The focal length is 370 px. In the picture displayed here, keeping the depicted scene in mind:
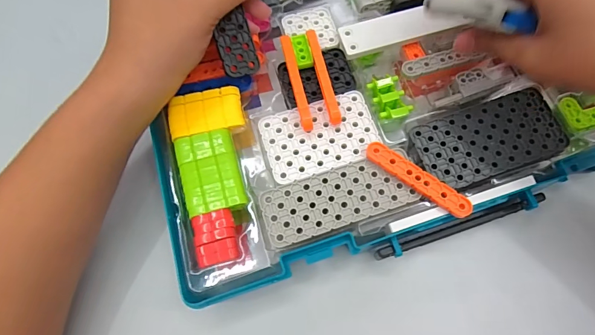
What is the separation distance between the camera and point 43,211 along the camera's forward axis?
8.32 inches

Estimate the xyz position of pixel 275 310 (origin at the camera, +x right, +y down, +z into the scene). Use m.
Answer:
(-0.014, 0.098, 0.256)

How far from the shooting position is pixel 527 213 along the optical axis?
258 mm

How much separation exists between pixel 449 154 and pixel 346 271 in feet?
0.353

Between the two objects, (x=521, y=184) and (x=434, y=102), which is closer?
(x=521, y=184)

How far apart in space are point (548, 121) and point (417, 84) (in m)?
0.093

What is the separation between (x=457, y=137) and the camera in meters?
0.242

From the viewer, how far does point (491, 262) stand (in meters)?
0.249

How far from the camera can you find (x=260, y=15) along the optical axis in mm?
268

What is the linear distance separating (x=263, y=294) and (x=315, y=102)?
138 millimetres

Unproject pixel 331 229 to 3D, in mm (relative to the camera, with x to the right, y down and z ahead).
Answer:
(22, 39, 229)

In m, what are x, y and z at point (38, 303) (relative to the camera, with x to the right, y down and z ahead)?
(-0.141, 0.075, 0.219)

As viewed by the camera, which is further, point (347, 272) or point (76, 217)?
point (347, 272)

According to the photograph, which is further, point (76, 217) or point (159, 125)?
point (159, 125)

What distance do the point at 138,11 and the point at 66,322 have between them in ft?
0.647

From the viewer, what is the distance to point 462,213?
0.720ft

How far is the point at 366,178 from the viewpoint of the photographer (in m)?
0.238

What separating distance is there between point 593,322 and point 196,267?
0.871ft

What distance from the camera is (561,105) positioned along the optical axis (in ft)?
0.799

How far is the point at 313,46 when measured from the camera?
0.846ft

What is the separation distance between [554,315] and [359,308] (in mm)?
134
